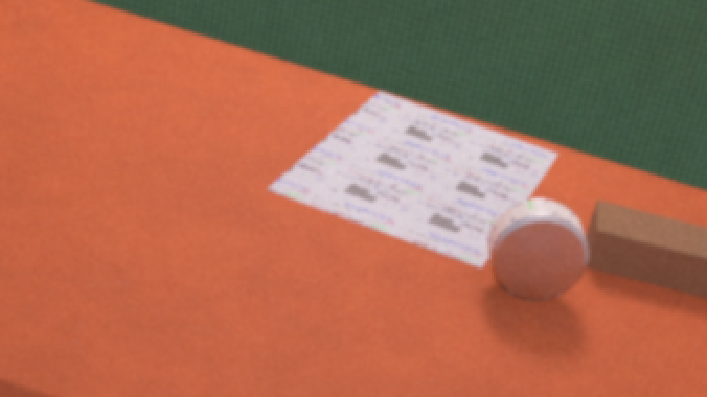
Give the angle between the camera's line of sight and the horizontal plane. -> 27 deg
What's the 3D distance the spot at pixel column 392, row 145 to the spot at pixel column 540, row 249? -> 29cm
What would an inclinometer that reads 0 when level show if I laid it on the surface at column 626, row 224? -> 0 deg
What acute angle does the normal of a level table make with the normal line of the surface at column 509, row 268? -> 89 deg
